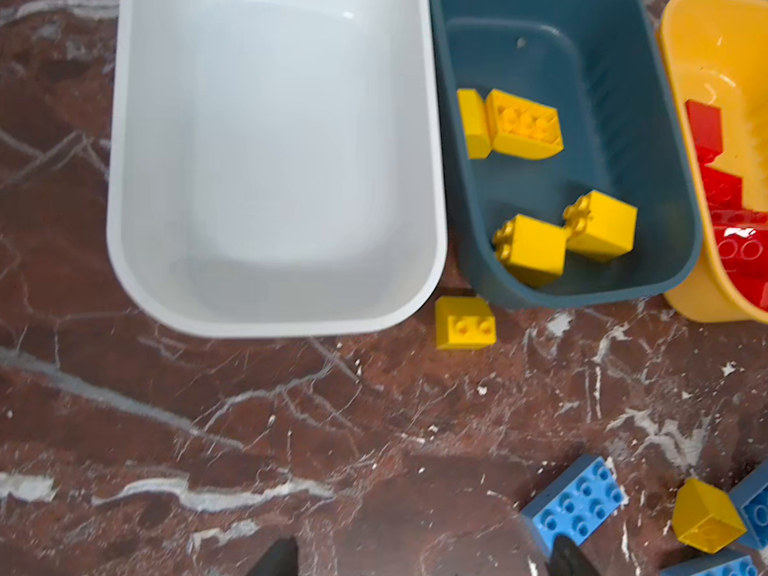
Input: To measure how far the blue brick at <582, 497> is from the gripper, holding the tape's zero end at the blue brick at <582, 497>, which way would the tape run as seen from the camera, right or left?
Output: left
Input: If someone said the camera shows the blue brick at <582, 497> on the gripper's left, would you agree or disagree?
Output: disagree
